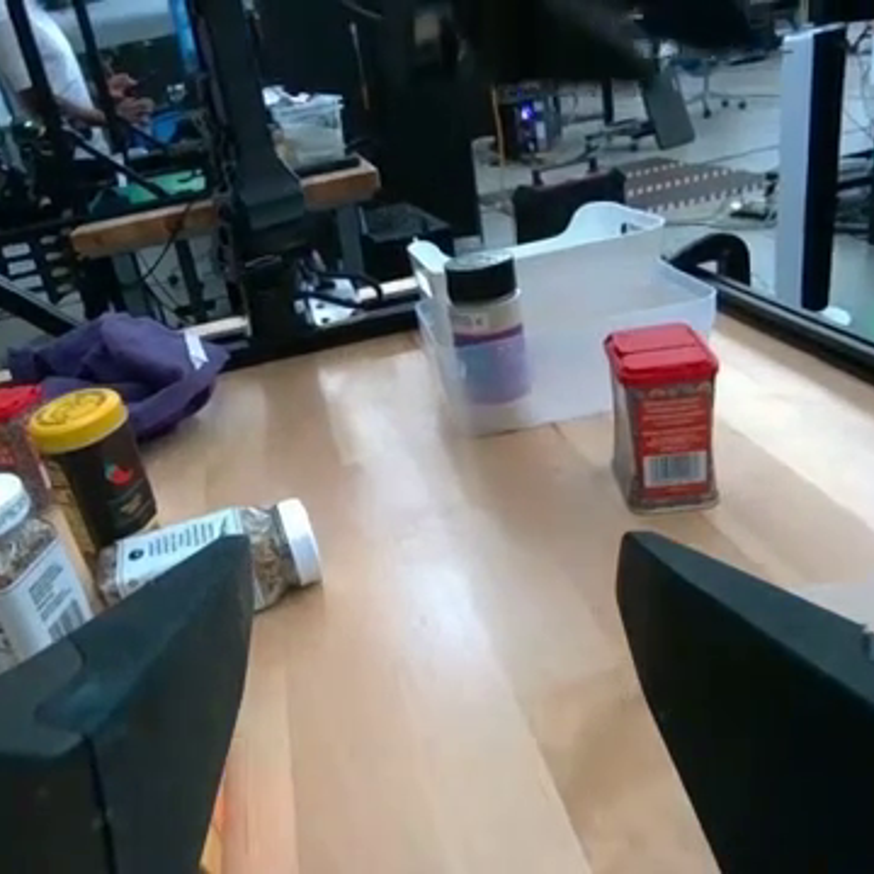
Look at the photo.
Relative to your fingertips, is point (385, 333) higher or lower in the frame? Point (385, 333) is higher in the frame.
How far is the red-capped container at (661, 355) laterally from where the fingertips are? Something like 5.5 in right.
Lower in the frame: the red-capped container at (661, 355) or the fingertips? The fingertips are lower in the frame.
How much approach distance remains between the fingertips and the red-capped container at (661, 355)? The red-capped container at (661, 355): 11.4 in.
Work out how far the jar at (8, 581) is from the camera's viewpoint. Around 13.2 in.
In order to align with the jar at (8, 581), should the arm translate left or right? Left, no doubt.
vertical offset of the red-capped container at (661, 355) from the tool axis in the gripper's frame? Move 1.9 in down.
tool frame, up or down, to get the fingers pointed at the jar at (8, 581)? It's down.
